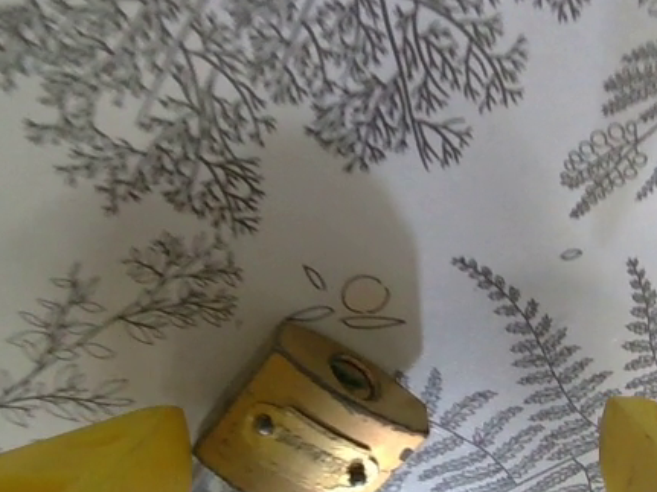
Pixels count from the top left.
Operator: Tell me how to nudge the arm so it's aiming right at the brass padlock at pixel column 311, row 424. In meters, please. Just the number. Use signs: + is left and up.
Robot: (0.012, 0.004)
